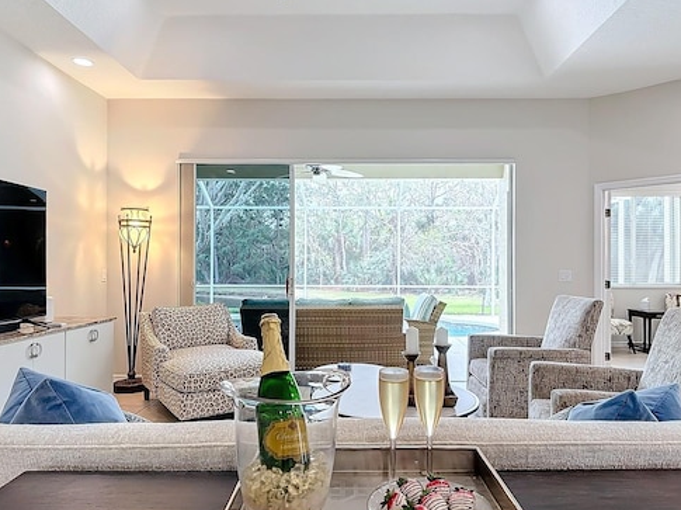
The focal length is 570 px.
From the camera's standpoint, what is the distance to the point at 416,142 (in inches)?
210

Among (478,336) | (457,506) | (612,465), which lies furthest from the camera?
(478,336)

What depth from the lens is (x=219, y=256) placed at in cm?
545

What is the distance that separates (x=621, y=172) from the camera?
5.12 metres

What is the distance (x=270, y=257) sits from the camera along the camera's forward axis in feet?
17.7

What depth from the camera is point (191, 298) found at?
544 cm

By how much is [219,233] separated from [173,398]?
1.86m

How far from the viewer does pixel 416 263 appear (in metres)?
8.52

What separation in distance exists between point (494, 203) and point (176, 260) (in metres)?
4.90

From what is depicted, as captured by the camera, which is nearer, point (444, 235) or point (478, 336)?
point (478, 336)

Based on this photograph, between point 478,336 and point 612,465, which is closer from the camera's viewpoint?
point 612,465

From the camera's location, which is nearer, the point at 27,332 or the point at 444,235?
the point at 27,332

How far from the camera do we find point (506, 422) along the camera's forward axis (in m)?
1.31

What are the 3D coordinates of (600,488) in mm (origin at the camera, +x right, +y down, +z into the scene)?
(502, 450, 1087)

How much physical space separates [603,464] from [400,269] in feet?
24.0

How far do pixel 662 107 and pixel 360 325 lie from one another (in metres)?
3.32

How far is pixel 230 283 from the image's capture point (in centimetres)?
543

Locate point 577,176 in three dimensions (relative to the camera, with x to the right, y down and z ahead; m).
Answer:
(2.24, -0.74, 5.33)

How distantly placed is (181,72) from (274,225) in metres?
1.55

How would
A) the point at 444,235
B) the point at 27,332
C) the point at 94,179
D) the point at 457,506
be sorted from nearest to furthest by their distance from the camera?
1. the point at 457,506
2. the point at 27,332
3. the point at 94,179
4. the point at 444,235

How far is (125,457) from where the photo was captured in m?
1.21

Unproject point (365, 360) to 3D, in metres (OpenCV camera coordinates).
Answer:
(0.25, 1.04, 5.64)

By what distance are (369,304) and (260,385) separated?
4.75 meters
